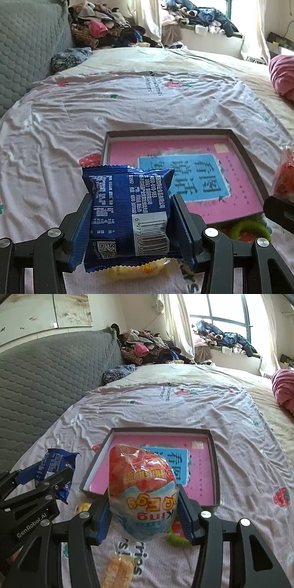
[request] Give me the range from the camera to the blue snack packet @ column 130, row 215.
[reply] Approximately 10.4 cm
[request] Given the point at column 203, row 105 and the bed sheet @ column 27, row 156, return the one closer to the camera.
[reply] The bed sheet @ column 27, row 156
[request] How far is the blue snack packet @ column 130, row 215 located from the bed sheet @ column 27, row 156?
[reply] Approximately 37.7 cm
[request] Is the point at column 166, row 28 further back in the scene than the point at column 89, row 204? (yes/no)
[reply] Yes
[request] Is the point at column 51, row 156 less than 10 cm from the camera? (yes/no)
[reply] No
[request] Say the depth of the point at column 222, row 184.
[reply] Approximately 32.5 cm
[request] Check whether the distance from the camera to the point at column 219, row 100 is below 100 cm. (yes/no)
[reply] Yes
